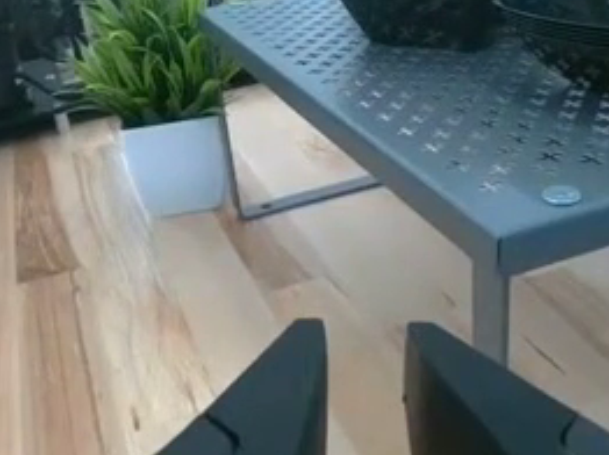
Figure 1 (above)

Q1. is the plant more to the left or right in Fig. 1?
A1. Left.

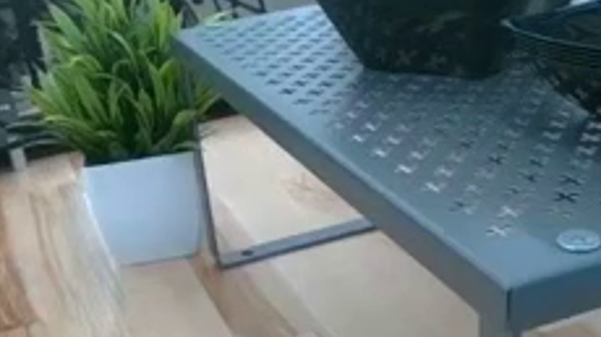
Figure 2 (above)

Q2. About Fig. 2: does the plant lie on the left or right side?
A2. Left.

